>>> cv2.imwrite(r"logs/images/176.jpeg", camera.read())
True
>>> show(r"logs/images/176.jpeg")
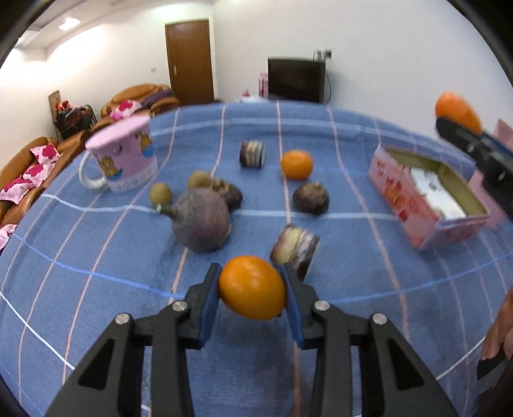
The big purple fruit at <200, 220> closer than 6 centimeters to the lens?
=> No.
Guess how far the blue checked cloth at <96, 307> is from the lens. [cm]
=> 11.3
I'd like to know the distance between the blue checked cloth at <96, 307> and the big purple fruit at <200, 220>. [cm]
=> 12.1
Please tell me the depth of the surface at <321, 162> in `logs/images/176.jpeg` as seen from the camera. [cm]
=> 26.2
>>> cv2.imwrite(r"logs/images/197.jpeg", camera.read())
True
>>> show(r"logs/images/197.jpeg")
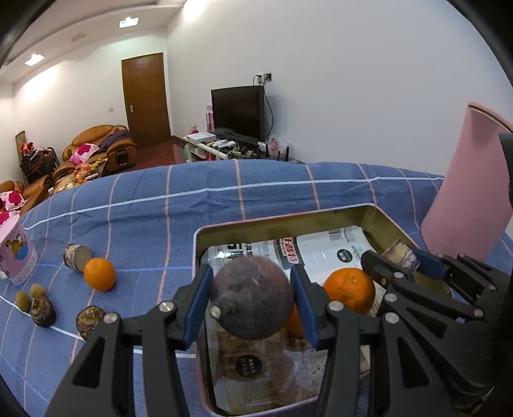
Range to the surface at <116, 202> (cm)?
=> 21.9
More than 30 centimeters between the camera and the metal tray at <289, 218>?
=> No.
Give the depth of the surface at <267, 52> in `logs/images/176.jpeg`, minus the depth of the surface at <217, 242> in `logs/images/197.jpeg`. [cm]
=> 154.5
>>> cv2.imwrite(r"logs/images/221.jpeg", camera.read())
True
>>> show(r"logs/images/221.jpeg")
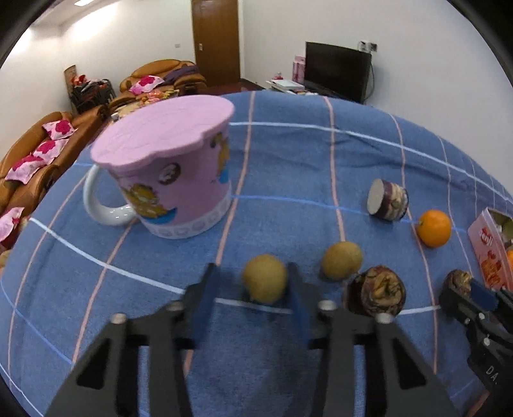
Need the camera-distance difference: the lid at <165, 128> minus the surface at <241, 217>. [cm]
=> -6.2
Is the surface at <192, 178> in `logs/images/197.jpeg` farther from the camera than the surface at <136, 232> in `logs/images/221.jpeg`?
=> Yes.
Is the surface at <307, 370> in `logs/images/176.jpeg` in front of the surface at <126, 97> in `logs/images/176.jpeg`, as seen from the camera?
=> Yes.
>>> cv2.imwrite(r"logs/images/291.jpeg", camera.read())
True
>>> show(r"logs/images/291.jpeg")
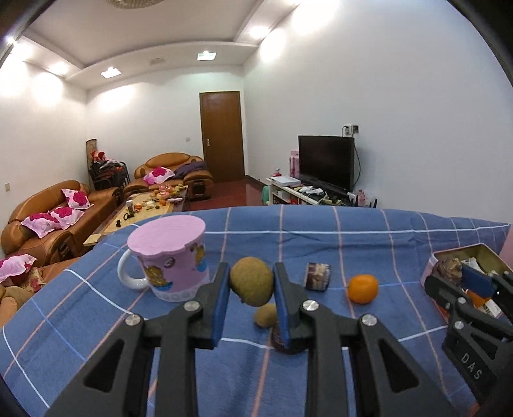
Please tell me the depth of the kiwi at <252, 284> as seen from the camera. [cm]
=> 10.0
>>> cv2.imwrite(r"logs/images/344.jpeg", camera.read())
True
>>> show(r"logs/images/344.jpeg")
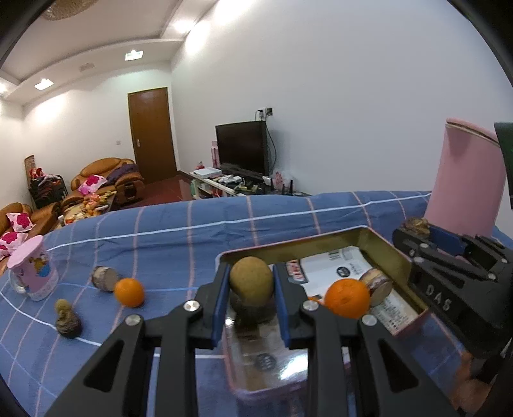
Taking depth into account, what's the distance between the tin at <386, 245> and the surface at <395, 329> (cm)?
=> 10.3
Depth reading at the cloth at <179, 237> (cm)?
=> 26.3
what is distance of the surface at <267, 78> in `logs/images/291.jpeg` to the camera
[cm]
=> 262.7
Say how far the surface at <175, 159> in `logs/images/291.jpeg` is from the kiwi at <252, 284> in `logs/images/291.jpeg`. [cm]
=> 388.6
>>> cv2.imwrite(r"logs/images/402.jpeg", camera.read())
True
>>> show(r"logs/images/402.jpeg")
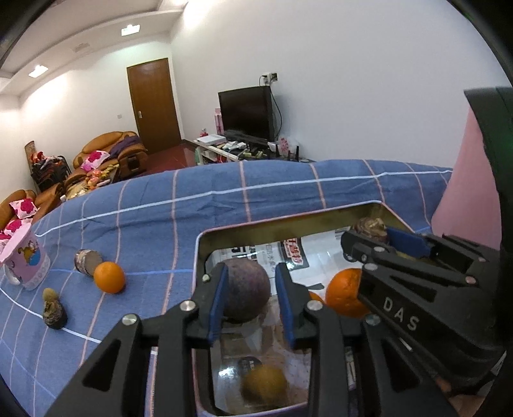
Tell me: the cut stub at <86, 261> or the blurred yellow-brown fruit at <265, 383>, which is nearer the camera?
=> blurred yellow-brown fruit
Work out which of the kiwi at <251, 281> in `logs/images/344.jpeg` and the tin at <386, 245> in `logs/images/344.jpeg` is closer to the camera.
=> kiwi
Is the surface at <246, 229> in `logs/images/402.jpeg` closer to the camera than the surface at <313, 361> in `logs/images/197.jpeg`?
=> No.
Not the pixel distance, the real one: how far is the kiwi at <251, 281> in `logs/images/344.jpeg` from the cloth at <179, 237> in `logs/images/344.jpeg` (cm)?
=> 19.0
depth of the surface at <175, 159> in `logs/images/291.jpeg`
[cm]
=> 349.4
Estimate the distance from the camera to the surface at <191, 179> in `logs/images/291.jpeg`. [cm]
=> 305.7
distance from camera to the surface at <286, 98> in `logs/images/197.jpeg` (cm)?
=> 121.5
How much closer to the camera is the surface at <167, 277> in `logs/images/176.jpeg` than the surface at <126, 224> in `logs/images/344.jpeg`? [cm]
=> 13.2
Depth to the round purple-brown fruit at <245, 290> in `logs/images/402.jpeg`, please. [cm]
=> 12.6
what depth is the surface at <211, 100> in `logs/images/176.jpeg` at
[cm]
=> 377.4
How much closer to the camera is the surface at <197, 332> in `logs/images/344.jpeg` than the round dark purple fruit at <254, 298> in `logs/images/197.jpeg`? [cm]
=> 2.4
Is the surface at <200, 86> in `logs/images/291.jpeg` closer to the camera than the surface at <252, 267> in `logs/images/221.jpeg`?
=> No.
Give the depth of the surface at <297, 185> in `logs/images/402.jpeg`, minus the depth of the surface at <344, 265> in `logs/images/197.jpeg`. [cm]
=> 4.0
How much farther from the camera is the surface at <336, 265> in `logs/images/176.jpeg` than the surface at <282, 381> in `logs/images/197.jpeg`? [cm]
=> 4.7
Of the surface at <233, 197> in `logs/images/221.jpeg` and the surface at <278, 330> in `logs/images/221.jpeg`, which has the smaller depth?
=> surface at <278, 330> in `logs/images/221.jpeg`
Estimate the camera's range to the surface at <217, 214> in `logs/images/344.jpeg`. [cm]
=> 28.0
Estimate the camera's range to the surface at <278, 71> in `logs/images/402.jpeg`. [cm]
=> 118.5
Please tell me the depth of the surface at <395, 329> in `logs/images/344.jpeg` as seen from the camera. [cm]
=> 13.4
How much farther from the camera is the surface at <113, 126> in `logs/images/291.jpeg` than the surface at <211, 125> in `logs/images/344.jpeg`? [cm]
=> 74.9
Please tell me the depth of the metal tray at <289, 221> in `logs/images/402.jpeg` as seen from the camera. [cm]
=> 18.8
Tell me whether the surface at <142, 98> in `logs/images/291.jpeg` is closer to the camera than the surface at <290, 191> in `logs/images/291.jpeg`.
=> No.
